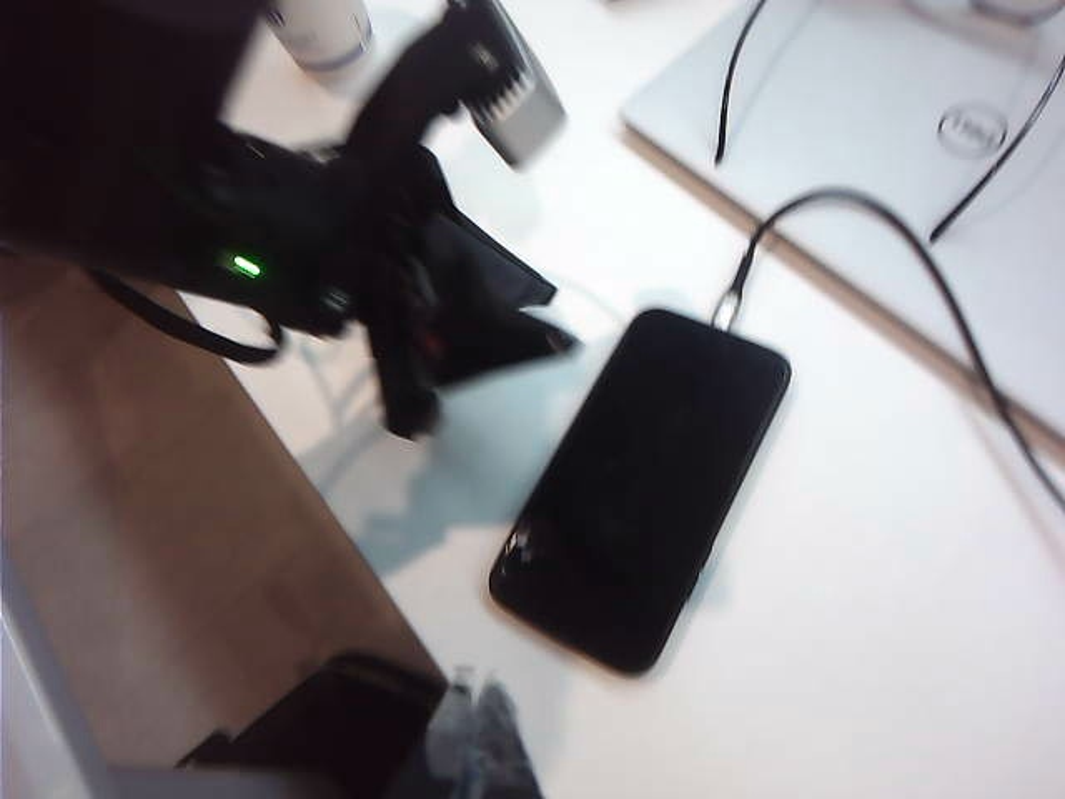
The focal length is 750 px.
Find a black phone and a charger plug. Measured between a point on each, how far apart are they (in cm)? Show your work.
Black phone: at (641, 483), depth ~ 34.1 cm
Charger plug: at (728, 307), depth ~ 37.4 cm
Offset in the image plane ~ 9.6 cm
Depth offset = 37.4 - 34.1 = 3.3 cm
Distance = sqrt(offset in the image plane**2 + depth offset**2) = sqrt(9.6**2 + 3.3**2) = 10.2 cm
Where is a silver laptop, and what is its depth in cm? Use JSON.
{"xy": [932, 185], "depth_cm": 36.9}
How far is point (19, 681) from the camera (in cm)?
36.3
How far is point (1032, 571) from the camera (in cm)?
30.7
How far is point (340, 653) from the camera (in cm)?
110.8
